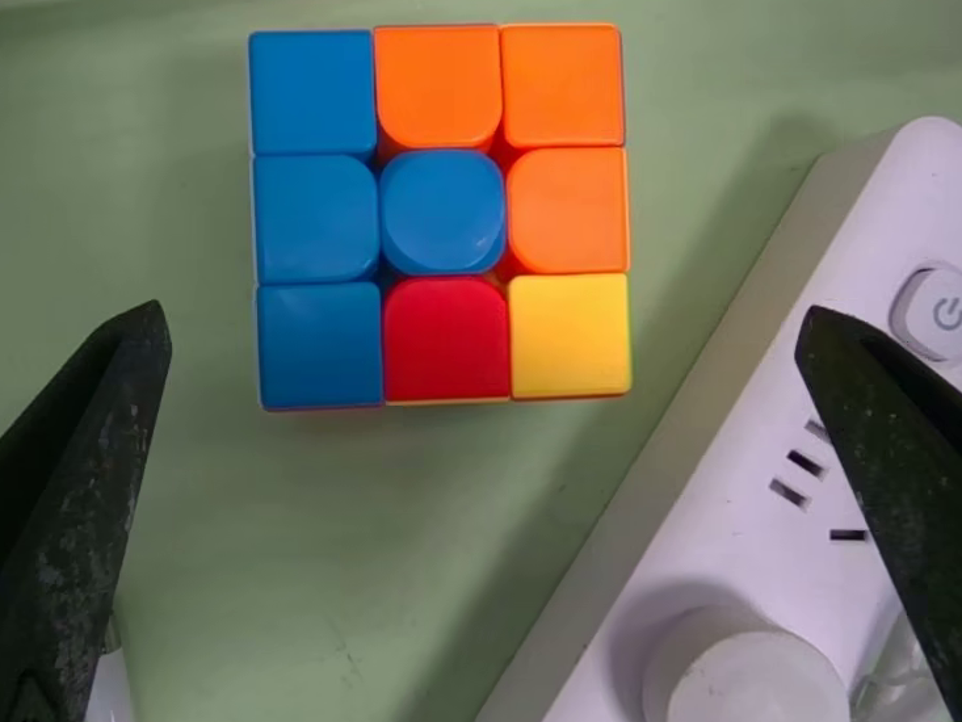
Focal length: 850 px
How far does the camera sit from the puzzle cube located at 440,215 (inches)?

4.9 in

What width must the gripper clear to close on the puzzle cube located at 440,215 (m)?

0.056 m

